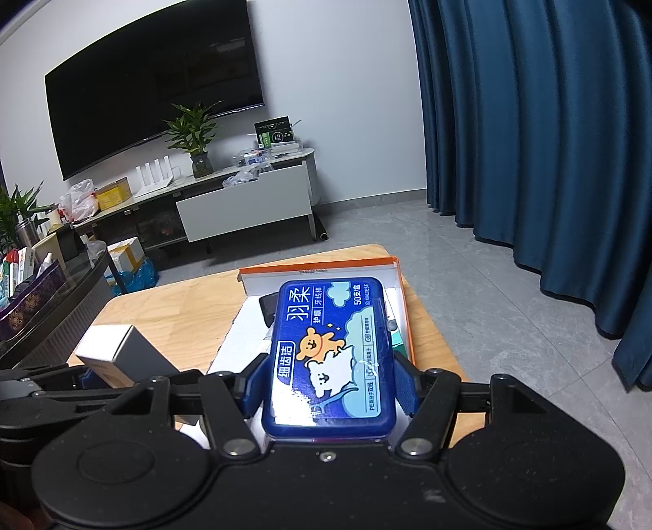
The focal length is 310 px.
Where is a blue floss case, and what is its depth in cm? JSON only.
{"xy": [331, 357], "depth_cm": 12.7}
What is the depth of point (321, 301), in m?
0.148
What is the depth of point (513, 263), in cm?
110.4
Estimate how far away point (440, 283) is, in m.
1.081
